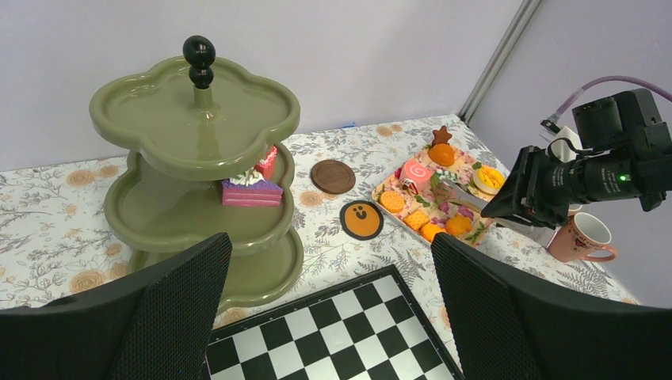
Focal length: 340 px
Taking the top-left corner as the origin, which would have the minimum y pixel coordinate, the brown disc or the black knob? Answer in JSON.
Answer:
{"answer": "the black knob"}
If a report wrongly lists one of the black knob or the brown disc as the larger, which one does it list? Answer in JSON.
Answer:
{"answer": "the black knob"}
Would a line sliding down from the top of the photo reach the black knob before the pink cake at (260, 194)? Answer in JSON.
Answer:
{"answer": "yes"}
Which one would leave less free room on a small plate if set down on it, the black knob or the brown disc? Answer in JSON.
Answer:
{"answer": "the brown disc"}
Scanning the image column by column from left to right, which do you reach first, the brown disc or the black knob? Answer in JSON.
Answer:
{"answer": "the black knob"}
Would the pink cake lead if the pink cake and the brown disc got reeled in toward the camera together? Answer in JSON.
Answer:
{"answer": "yes"}
